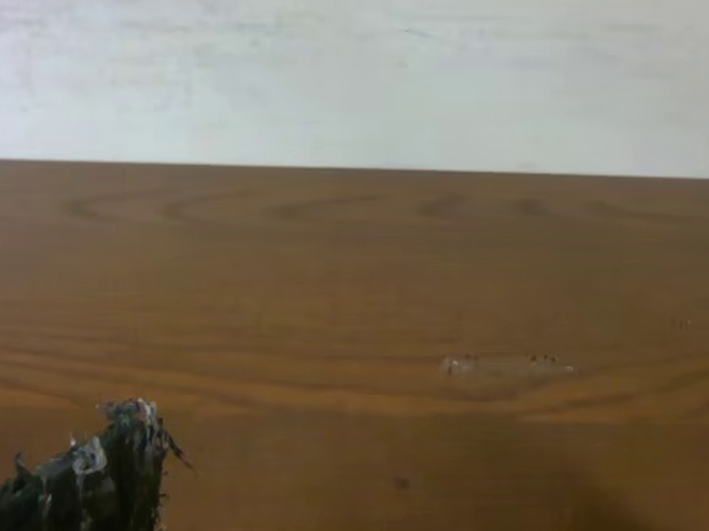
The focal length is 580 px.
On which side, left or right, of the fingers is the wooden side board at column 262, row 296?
left
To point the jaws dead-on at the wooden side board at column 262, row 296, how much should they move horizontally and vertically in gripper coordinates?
left by 123 mm; down by 126 mm
